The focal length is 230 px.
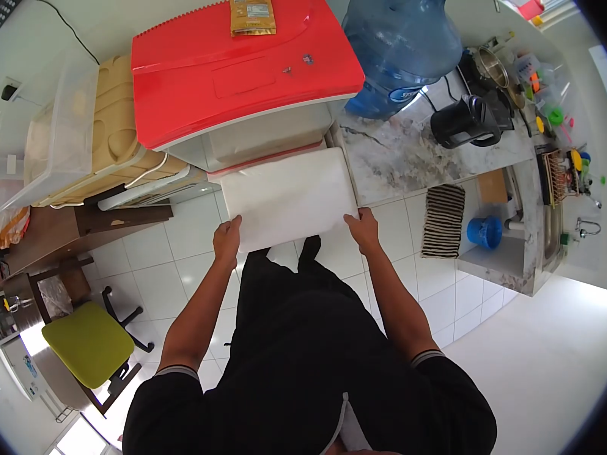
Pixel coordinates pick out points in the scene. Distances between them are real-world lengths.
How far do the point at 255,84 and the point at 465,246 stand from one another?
1.814 meters

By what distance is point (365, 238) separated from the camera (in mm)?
550

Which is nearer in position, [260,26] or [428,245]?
[260,26]

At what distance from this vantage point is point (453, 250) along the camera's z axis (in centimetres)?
149.0

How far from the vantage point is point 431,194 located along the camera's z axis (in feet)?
4.825

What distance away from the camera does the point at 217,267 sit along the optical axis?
1.613 feet

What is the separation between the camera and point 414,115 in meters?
0.637

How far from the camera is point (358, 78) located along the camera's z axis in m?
0.308

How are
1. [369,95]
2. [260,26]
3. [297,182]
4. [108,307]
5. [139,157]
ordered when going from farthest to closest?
[108,307] → [297,182] → [369,95] → [139,157] → [260,26]

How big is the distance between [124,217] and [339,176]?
2.873 feet

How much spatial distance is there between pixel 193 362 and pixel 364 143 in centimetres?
68.4

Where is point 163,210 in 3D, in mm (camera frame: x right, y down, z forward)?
(-828, -97, 1209)

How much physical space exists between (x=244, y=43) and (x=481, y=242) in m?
1.770

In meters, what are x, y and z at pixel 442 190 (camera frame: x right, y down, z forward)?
(1.017, -0.254, 1.468)

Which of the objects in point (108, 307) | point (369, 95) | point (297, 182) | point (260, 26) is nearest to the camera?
point (260, 26)

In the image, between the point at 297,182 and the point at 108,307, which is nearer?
the point at 297,182

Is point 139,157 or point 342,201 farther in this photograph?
point 342,201

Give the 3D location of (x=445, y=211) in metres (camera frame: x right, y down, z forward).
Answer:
(1.040, -0.107, 1.483)

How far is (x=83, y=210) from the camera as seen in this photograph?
50.8cm

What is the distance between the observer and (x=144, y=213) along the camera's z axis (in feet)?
3.147

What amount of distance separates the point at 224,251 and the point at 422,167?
62.7cm

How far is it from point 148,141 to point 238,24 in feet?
0.771

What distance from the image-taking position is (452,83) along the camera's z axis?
25.04 inches
